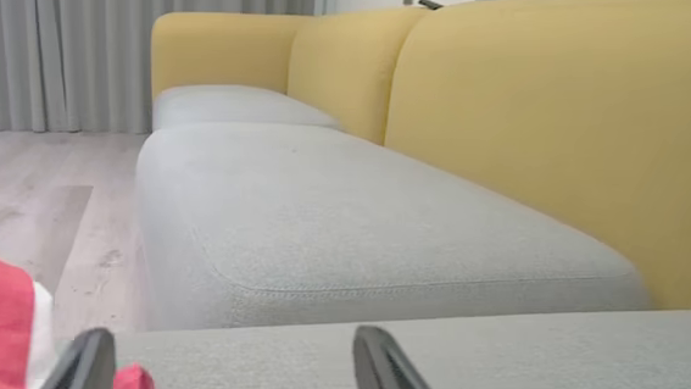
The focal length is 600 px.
Who is nearer to the camera, the spot at pixel <496, 4> or the spot at pixel <101, 188>? Reply in plain English.
It looks like the spot at pixel <496, 4> is nearer.
Estimate how far from the lens the spot at pixel <54, 272> is. Reply in plain English.
4.5 ft.
The spot at pixel <261, 10> vs the spot at pixel <274, 376>: is the first one nearer the camera?
no
Check whether the spot at pixel <468, 238> lies at a greater depth than the spot at pixel <653, 156>.
no
Can you estimate how far the spot at pixel <261, 10> is from the spot at pixel <468, 238>? Reply in plain English.
About 10.2 ft apart.
